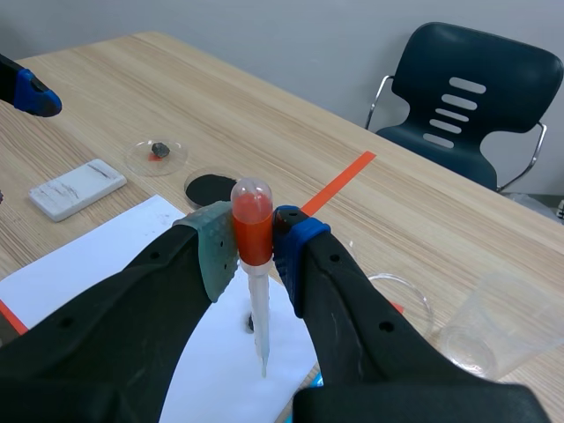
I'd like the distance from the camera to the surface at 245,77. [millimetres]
Around 758 mm.
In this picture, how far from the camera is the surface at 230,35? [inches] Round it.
Somewhere near 46 in.
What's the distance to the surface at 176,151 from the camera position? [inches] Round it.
22 in from the camera.
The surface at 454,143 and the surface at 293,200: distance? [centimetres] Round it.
It's about 95 cm.
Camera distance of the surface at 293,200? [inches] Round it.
Roughly 20 in.
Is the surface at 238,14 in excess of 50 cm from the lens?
Yes.
